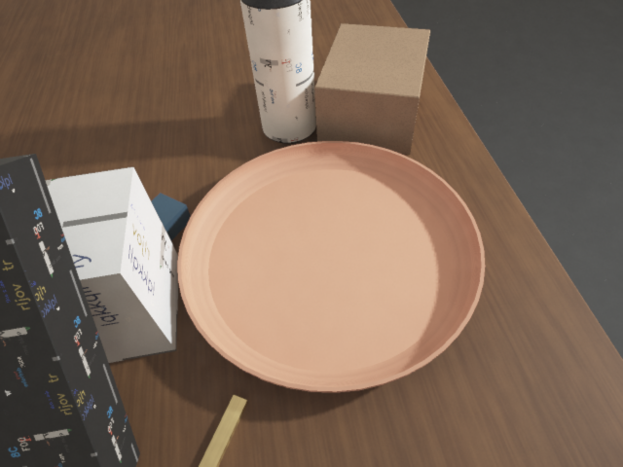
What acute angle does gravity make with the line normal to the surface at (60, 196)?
approximately 0°
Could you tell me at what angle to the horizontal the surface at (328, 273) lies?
approximately 0°
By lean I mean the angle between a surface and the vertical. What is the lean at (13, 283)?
approximately 32°
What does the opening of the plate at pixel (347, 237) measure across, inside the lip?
approximately 21 centimeters
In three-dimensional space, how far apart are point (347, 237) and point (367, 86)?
approximately 13 centimeters
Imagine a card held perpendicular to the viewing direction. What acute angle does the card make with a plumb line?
approximately 52°
